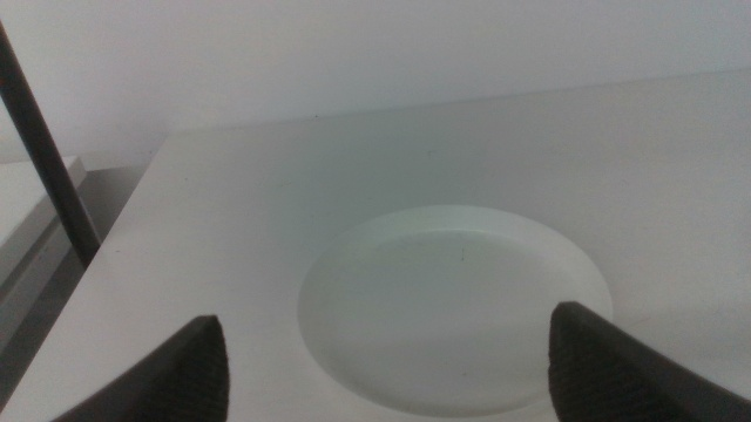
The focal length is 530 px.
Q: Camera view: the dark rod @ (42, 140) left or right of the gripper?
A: Left.
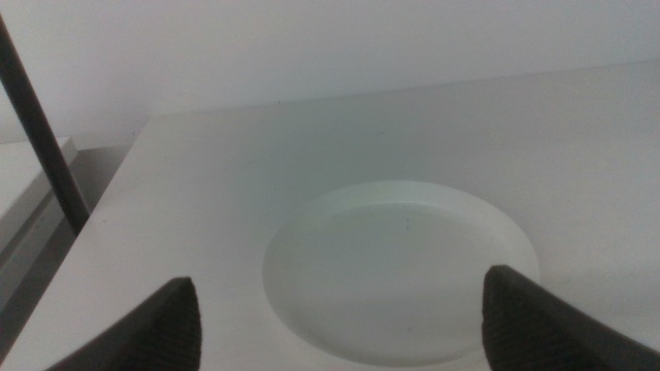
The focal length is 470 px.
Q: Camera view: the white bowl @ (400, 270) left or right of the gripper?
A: Right.
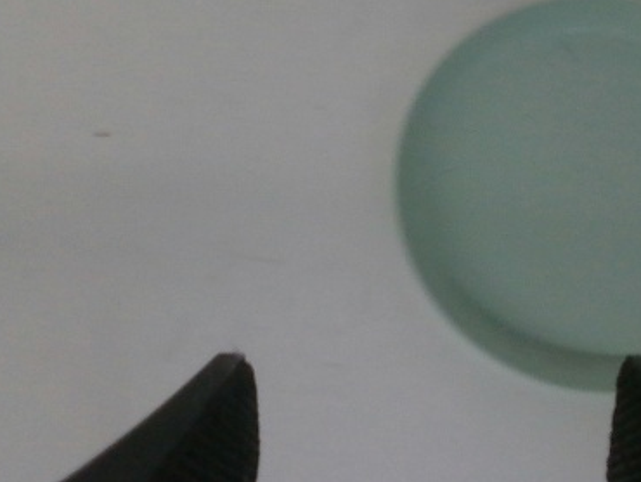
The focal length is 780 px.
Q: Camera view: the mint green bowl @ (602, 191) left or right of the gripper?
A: Right.
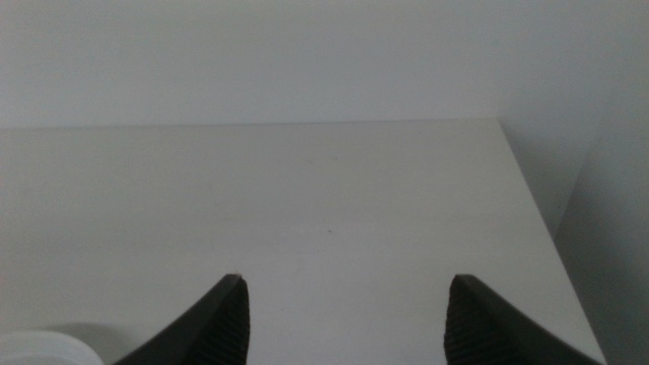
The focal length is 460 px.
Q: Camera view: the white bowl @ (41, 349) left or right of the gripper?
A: Left.
